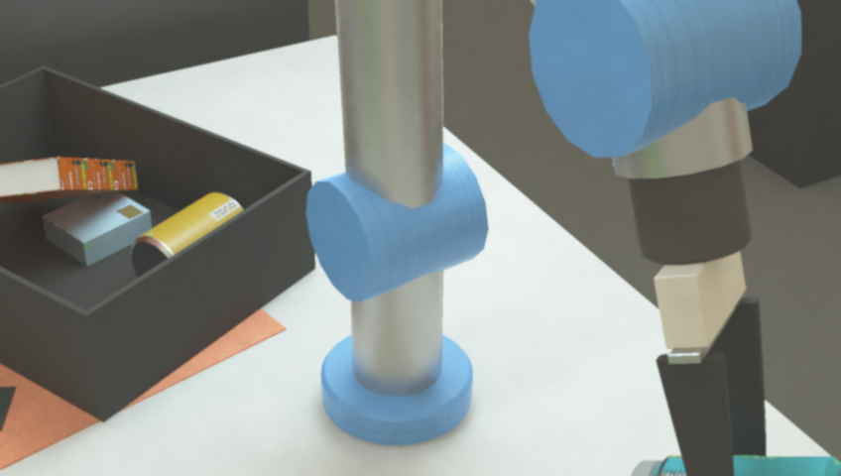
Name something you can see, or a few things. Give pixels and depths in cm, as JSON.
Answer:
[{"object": "box", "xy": [96, 225], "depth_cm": 138.2}]

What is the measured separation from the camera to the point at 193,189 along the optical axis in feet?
4.700

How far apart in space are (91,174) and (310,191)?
0.337 m

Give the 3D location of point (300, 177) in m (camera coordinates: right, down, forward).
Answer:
(-0.119, -0.061, 1.302)

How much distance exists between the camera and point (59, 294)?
133.2cm

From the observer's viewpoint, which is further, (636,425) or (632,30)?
(636,425)

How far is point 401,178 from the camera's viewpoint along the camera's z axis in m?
1.037

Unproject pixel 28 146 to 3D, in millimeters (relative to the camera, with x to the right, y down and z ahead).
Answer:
(-456, -107, 1518)

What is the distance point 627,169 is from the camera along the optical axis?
0.758 meters

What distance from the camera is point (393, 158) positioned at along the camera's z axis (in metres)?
1.027

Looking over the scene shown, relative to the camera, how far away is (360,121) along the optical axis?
1.019 metres

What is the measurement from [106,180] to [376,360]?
0.400 meters

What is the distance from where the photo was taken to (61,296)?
4.360 feet

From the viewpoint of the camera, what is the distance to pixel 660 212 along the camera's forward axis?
2.488 ft

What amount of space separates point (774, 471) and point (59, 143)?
3.345 ft

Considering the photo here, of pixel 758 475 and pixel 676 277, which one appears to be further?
pixel 758 475

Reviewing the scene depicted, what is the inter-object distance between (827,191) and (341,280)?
1.862 metres

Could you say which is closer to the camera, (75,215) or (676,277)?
(676,277)
